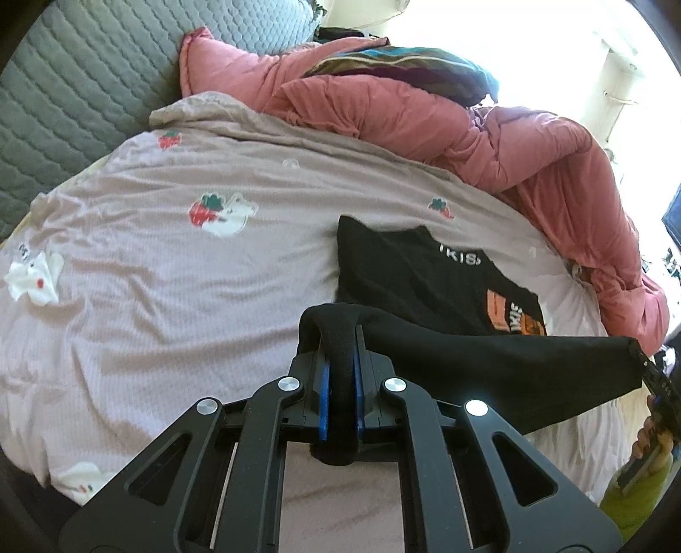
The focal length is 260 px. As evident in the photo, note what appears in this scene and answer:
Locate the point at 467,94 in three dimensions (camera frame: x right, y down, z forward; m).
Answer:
(0.346, -0.481, 0.529)

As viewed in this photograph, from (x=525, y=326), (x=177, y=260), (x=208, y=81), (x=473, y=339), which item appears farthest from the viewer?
(x=208, y=81)

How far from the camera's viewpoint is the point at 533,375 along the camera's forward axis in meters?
0.145

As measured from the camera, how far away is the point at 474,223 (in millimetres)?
518

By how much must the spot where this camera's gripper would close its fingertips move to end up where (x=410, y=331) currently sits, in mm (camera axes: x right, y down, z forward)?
(38, -3, 6)

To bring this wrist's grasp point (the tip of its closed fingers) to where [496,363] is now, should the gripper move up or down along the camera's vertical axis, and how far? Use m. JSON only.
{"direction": "down", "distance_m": 0.024}

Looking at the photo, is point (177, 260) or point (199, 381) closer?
point (199, 381)

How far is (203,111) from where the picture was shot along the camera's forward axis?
1.442 feet

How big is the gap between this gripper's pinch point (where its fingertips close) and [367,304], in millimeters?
148

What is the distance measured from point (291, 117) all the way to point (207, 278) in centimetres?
42.5

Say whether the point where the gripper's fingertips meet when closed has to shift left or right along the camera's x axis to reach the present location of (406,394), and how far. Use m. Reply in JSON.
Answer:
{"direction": "right", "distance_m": 0.021}

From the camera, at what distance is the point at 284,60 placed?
1.892ft

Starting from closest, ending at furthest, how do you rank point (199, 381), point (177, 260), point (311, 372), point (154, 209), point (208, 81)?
point (311, 372), point (199, 381), point (177, 260), point (154, 209), point (208, 81)

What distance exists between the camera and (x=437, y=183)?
0.550 meters

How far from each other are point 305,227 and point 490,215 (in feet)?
1.548

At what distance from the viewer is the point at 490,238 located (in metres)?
0.490

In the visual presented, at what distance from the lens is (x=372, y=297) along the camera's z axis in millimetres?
280

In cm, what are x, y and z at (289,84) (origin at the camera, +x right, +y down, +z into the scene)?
(-11.2, -41.8, 46.8)

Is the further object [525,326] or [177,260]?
[525,326]

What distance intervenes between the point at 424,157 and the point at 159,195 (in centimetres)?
55.6

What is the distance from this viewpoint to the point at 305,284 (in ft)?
0.967

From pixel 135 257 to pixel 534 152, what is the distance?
2.566 ft

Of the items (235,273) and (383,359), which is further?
(235,273)

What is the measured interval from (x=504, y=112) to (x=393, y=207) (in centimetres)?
45.9

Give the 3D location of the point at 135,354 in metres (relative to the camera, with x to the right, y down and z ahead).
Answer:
(-0.174, 0.071, 0.165)

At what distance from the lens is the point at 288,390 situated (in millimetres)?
75

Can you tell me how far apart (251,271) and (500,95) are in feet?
2.546
